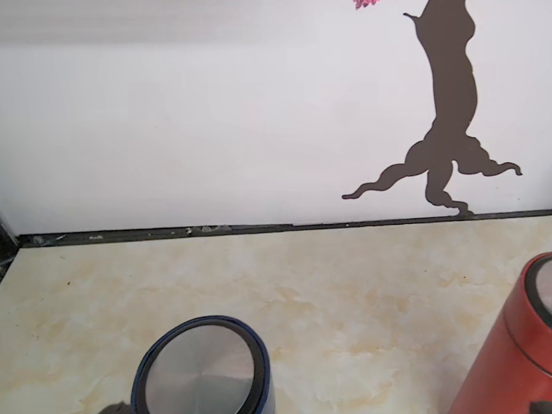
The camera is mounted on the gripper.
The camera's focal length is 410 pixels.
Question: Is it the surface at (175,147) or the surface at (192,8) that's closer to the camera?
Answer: Pretty sure it's the surface at (192,8).

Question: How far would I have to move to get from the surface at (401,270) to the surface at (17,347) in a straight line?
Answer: I'd say 42.7 cm.

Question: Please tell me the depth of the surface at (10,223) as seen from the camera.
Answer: The surface at (10,223) sits about 57.9 cm away.

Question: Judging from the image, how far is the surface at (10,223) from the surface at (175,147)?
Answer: ~25.4 cm

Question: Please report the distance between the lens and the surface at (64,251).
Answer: Roughly 55.0 cm from the viewpoint.

